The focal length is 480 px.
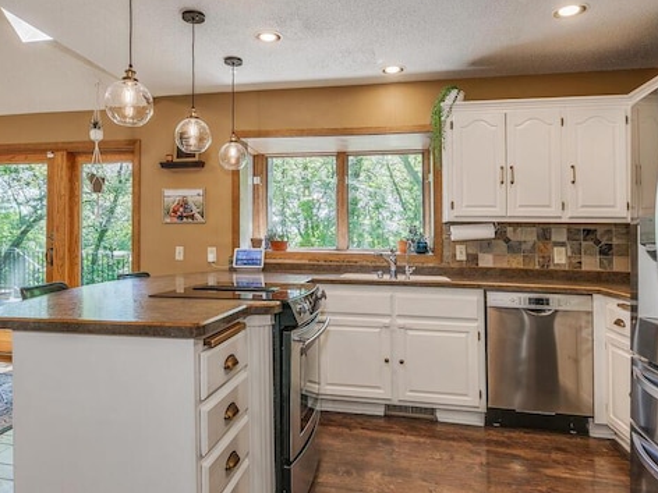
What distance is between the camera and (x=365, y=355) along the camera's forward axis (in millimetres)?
3280

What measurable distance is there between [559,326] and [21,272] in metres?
4.69

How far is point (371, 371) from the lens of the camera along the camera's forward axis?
327 centimetres

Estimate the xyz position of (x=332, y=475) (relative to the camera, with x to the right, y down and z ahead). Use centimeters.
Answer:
(1, 115, 241)

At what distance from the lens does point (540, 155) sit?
11.1ft

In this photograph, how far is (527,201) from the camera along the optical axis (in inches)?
134

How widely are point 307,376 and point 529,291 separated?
1.67 meters

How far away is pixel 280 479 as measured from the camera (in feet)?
6.32

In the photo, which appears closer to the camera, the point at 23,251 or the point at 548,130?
the point at 548,130

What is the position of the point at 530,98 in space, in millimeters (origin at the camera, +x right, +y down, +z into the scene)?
(1436, -1069, 3611)

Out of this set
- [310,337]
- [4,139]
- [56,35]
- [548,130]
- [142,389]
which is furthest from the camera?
[4,139]

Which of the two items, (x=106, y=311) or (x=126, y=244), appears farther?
(x=126, y=244)

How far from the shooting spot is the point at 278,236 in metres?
4.20

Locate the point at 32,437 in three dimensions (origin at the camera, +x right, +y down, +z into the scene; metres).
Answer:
(-0.93, 0.60, 1.42)

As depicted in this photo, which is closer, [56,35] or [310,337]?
[310,337]

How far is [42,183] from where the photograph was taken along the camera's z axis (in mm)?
4421

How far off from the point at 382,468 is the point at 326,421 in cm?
73

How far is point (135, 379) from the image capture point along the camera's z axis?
1.39 m

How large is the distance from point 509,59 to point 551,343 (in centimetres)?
188

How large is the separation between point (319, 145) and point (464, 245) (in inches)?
57.3

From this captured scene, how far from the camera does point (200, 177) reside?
13.1 ft

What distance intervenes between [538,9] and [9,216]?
15.6 feet

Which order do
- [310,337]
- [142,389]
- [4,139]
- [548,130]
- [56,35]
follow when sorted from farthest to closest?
1. [4,139]
2. [548,130]
3. [56,35]
4. [310,337]
5. [142,389]
